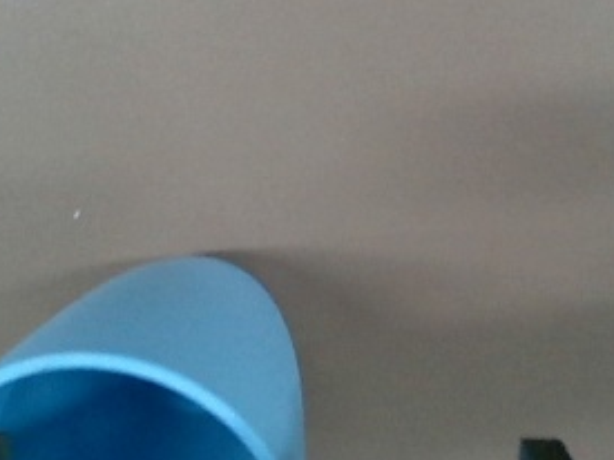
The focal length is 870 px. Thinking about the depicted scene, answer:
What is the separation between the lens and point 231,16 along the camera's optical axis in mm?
243

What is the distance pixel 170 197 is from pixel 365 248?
6.0 cm

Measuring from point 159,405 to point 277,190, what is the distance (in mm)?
79

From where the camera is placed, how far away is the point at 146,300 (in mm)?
206

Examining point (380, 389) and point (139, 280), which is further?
point (380, 389)

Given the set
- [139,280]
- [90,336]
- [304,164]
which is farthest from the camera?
[304,164]

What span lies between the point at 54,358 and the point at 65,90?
0.11m

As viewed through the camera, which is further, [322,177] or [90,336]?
[322,177]

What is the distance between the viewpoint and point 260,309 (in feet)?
0.79

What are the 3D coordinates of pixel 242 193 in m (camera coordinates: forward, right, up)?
(0.257, -0.019, 0.011)

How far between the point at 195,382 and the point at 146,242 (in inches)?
4.13

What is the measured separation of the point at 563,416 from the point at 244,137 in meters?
0.13

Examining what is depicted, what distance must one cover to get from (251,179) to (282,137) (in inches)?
0.62

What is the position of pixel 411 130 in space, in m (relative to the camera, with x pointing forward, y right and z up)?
(0.249, 0.030, 0.029)

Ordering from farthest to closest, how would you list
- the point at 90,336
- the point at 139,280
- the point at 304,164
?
the point at 304,164 > the point at 139,280 > the point at 90,336

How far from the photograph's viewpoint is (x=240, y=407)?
0.557ft

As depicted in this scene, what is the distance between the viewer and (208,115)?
25.1 cm

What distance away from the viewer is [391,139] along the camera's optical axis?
0.819ft

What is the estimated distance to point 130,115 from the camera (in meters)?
0.25

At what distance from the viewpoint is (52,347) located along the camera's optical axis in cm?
17.1

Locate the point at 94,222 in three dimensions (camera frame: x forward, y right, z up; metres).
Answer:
(0.263, -0.064, 0.003)

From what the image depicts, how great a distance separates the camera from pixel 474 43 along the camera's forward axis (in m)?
0.24
